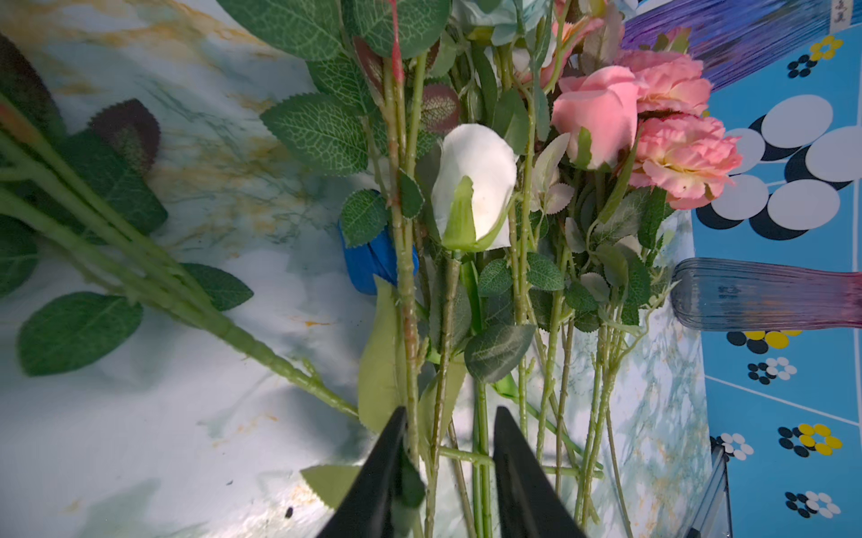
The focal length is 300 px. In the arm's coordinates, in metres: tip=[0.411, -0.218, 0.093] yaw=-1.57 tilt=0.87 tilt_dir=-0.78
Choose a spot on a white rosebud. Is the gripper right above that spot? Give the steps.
White rosebud: at (475, 182)
Going straight down, the gripper lands at: (375, 385)
Gap right in the image: about 0.032 m
Gap up in the image: about 0.085 m
Image right, in the arm's axes = (cos(yaw), sin(yaw)) = (cos(-1.57), sin(-1.57)) = (0.001, -1.000)
Image up, in the arm's axes = (-sin(yaw), cos(yaw)) = (1.000, 0.001)
Move = gap right * image right + gap up * image up = 0.032 * (0.001, -1.000) + 0.085 * (1.000, 0.001) = (0.085, -0.032) m
Target = tip + move = (0.411, -0.218) + (0.085, -0.032) = (0.496, -0.250) m
Distance to move = sqrt(0.085^2 + (-0.032)^2) = 0.091 m
Lined up (within 0.02 m)? 0.091 >= 0.02, so no
